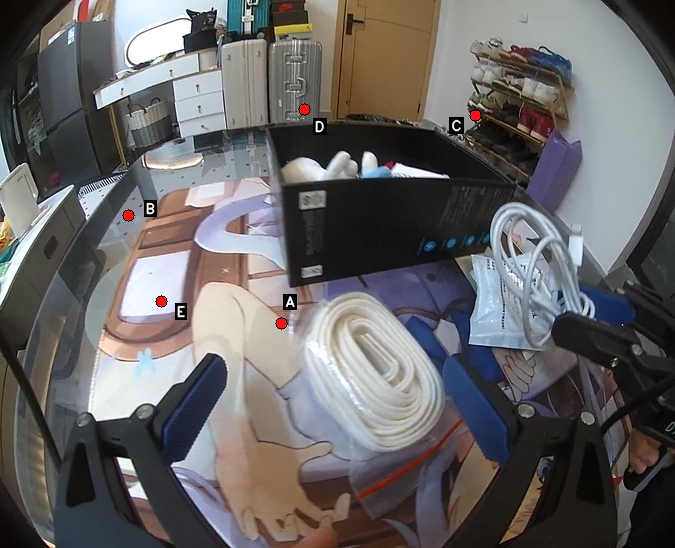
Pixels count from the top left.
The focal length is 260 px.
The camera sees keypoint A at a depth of 15.1 cm.
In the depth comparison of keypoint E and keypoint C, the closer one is keypoint E.
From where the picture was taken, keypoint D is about 150.4 cm away.
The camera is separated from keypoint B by 22.6 cm.
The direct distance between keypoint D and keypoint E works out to 180.9 cm.
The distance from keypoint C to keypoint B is 211.0 cm.
